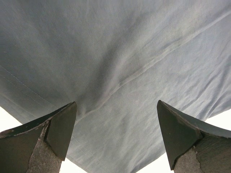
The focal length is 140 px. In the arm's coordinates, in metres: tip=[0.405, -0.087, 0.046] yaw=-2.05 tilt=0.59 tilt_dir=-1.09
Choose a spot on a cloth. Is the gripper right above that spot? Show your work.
Cloth: pixel (119, 79)
Spot straight below the gripper: (106, 91)
Offset right in the picture ≈ 0.018 m
Offset up in the picture ≈ 0.014 m
Picture right, in the arm's axes = (cos(yaw), sin(yaw)) = (cos(-2.05), sin(-2.05)) = (-0.461, -0.887)
Picture up, in the arm's axes = (-sin(yaw), cos(yaw)) = (0.887, -0.461)
Move = offset right × picture right + offset up × picture up = 0.018 × (-0.461, -0.887) + 0.014 × (0.887, -0.461) = (0.004, -0.022) m
New position = tip + move = (0.405, -0.087) + (0.004, -0.022) = (0.409, -0.109) m
Distance to move = √(0.004² + (-0.022)²) = 0.022 m
Lined up (within 0.02 m)? 0.022 ≥ 0.02, so no
